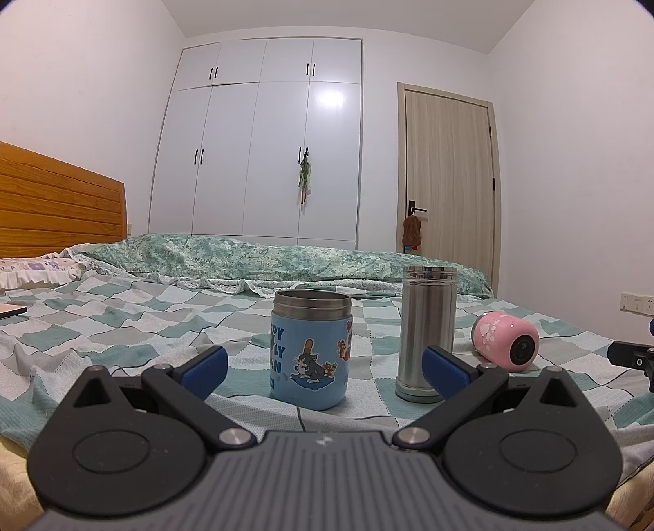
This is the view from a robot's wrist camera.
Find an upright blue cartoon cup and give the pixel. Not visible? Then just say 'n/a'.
(311, 353)
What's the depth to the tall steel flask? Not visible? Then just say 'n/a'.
Roughly 31 centimeters.
